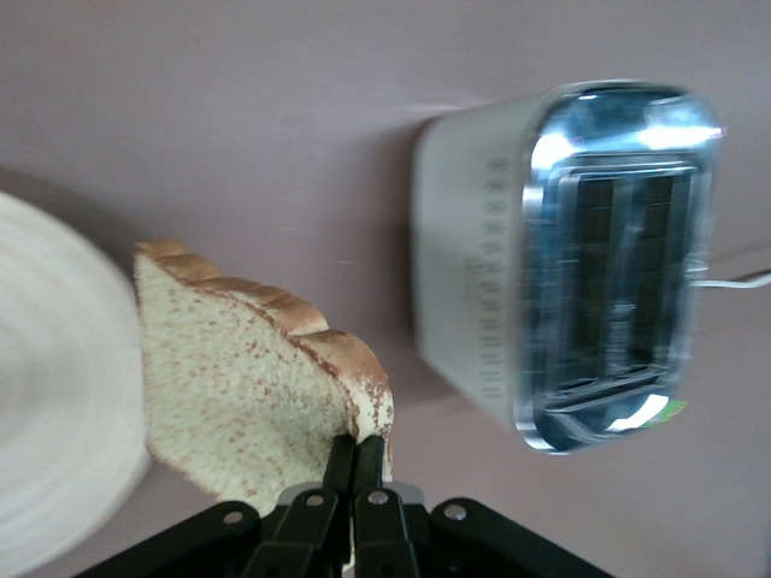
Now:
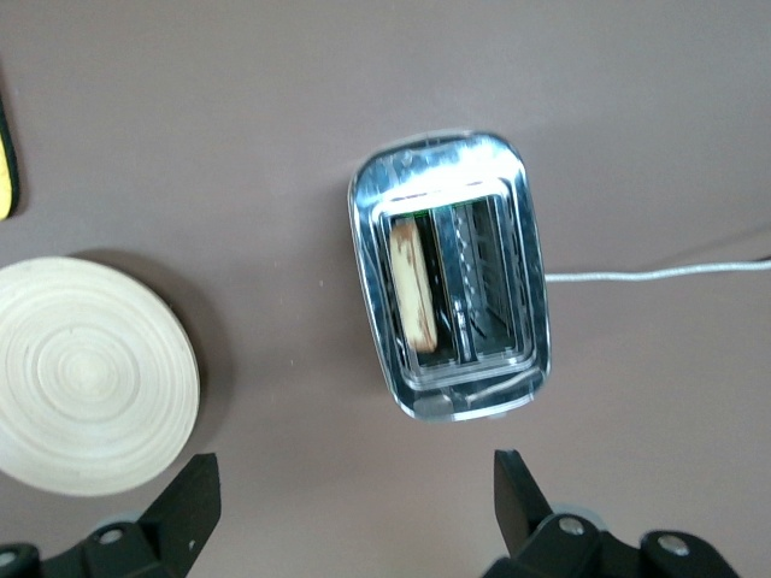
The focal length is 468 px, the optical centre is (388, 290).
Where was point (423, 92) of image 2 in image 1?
[508, 36]
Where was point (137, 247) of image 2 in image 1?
[55, 168]
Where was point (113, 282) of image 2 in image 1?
[12, 222]
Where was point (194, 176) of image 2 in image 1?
[180, 71]
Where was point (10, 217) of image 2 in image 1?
out of view
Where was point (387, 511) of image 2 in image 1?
hidden
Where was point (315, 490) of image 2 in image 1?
hidden
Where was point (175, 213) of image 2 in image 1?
[136, 124]
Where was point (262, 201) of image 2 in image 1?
[282, 133]
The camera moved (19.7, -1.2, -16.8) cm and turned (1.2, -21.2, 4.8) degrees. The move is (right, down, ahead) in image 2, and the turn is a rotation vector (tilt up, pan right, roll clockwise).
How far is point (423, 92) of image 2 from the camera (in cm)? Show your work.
Same point in image 1: (508, 36)
Lens distortion: small
Corrected for the turn = (508, 36) rotated by (-1.2, 21.2, -4.8) degrees = (692, -14)
Parallax in x = 692 - 423 = 269 px
Pixels from centre = 692 - 388 = 304 px
Depth = (focal length * move right - pixels from centre * move ahead) / parallax = (468 * 19.7 - 304 * (-16.8)) / 269 = (9219.6 - (-5107.2)) / 269 = 14326.8 / 269 = 53.3 cm
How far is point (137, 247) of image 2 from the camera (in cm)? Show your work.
Same point in image 1: (55, 168)
Lens distortion: small
Corrected for the turn = (55, 168) rotated by (-1.2, 21.2, -4.8) degrees = (263, 214)
Parallax in x = 263 - 137 = 126 px
Pixels from centre = 263 - 388 = -125 px
Depth = (focal length * move right - pixels from centre * move ahead) / parallax = (468 * 19.7 - (-125) * (-16.8)) / 126 = (9219.6 - 2100) / 126 = 7119.6 / 126 = 56.5 cm
